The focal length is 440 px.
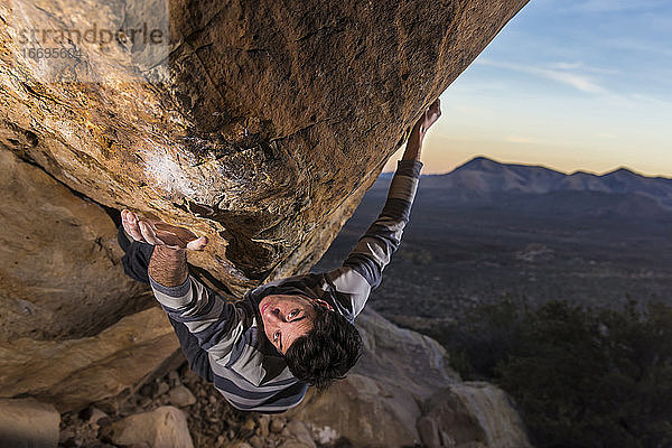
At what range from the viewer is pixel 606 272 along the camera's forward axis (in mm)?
22719

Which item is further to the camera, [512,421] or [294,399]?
[512,421]

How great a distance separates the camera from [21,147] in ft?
6.82

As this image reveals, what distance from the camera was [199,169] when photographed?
1639 millimetres

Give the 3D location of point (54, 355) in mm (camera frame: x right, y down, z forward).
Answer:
(-1793, 838, 2789)

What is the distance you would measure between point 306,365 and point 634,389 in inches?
221

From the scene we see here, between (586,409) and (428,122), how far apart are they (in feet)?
16.9

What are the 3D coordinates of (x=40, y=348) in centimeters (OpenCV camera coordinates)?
(-181, 76, 268)

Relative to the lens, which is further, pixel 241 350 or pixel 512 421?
pixel 512 421

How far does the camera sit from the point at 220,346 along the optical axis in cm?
191

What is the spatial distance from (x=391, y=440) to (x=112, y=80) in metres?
3.61

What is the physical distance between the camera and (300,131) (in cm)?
171

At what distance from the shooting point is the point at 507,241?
35156mm

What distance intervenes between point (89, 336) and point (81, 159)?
1501mm

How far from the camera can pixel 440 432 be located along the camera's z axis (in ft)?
13.5

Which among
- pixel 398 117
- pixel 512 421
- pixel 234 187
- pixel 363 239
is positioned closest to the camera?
pixel 234 187

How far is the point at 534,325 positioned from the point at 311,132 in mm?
7512

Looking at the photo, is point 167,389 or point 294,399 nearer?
point 294,399

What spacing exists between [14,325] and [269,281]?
56.8 inches

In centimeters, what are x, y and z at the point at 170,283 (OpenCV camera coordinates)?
(-67, 24, 177)

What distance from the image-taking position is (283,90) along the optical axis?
1.53 meters

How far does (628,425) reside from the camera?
550 cm

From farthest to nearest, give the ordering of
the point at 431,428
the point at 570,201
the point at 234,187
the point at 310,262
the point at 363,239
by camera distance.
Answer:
the point at 570,201 → the point at 431,428 → the point at 310,262 → the point at 363,239 → the point at 234,187
